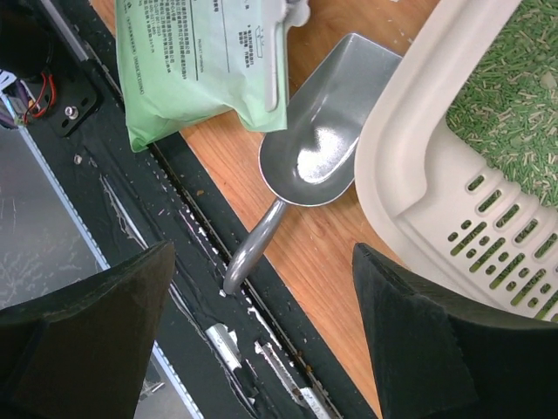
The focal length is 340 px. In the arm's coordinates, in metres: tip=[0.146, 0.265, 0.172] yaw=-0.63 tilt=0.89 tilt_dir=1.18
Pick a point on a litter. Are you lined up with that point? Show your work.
Litter: at (514, 70)
Where the gripper would land if lowered straight down: (320, 227)
Offset right in the picture ~ 0.145 m
Offset up in the picture ~ 0.117 m
Picture right, in the arm's axes = (cos(yaw), sin(yaw)) = (cos(-0.63), sin(-0.63)) = (0.808, -0.589)
Picture up, in the arm's axes = (-sin(yaw), cos(yaw)) = (0.589, 0.808)
Move = offset right * picture right + offset up * picture up = 0.145 * (0.808, -0.589) + 0.117 * (0.589, 0.808) = (0.186, 0.009) m
New position = tip + move = (0.146, 0.265) + (0.186, 0.009) = (0.332, 0.274) m
Distance to move = sqrt(0.186**2 + 0.009**2) = 0.186 m
Lined up (within 0.02 m)? 0.186 >= 0.02, so no
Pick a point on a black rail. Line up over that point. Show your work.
Black rail: at (131, 201)
Where the gripper would land if lowered straight down: (320, 227)
Offset right in the picture ~ -0.203 m
Offset up in the picture ~ 0.023 m
Picture right, in the arm's axes = (cos(yaw), sin(yaw)) = (cos(-0.63), sin(-0.63)) = (0.808, -0.589)
Picture up, in the arm's axes = (-sin(yaw), cos(yaw)) = (0.589, 0.808)
Move = offset right * picture right + offset up * picture up = -0.203 * (0.808, -0.589) + 0.023 * (0.589, 0.808) = (-0.150, 0.138) m
New position = tip + move = (0.146, 0.265) + (-0.150, 0.138) = (-0.004, 0.403) m
Distance to move = sqrt((-0.150)**2 + 0.138**2) = 0.204 m
Already lined up (within 0.02 m)? 0.204 >= 0.02, so no
